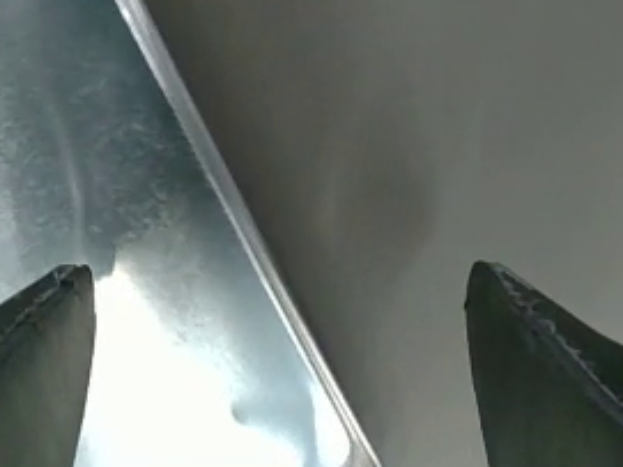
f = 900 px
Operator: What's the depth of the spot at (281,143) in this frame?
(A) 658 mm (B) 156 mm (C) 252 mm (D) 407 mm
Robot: B
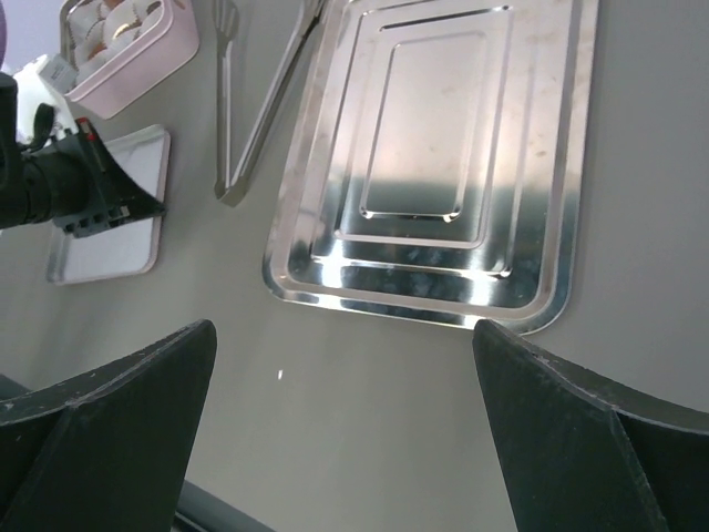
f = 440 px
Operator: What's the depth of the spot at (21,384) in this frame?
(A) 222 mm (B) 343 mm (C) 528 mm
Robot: C
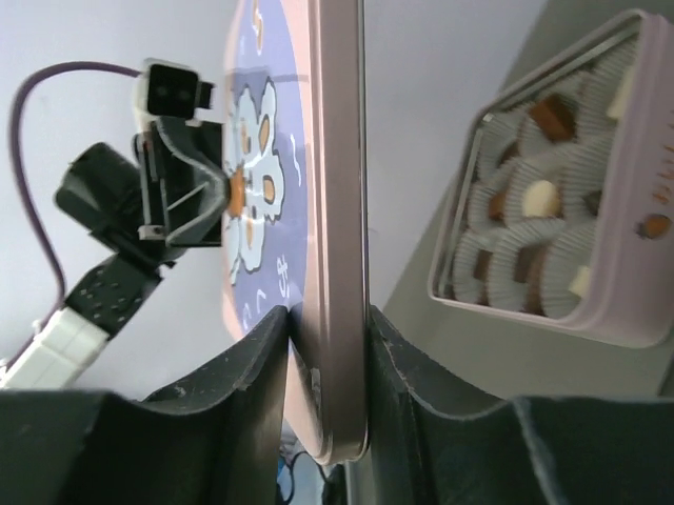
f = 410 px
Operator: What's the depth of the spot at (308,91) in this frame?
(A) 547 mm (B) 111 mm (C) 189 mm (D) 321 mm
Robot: B
